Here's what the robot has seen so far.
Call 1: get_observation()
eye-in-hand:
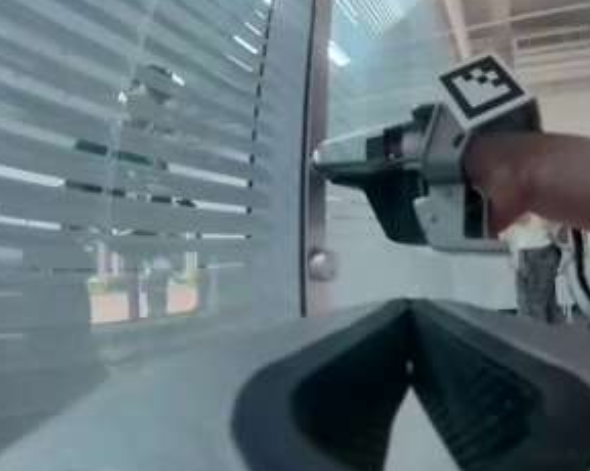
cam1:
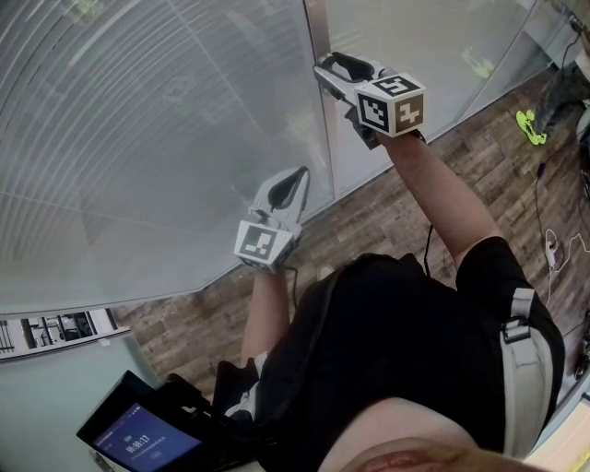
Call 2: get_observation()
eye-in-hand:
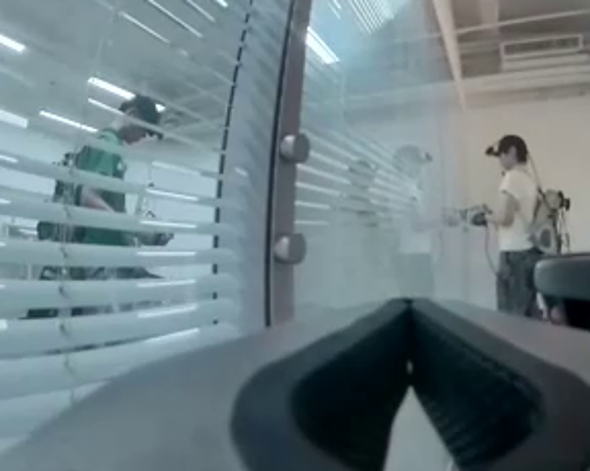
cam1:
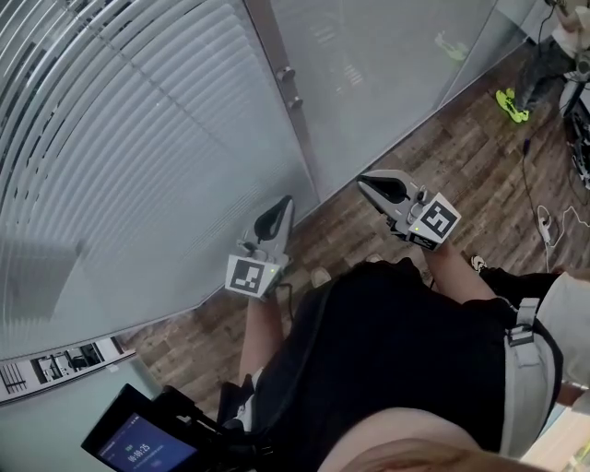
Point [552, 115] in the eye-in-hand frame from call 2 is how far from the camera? Estimated at 2211mm.
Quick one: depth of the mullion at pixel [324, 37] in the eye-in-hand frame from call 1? 275mm or so.
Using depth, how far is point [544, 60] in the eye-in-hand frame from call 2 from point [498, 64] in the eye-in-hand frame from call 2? Roughly 495mm.
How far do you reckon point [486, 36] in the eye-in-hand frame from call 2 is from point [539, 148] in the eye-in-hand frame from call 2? Straight line: 1364mm.
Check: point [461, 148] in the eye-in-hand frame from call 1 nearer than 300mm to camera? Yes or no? Yes
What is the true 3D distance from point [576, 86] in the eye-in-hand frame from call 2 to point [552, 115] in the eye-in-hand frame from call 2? That's roughly 469mm.
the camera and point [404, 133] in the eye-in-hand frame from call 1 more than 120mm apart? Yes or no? Yes
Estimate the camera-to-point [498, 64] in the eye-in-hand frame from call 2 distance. It's about 2341mm away.
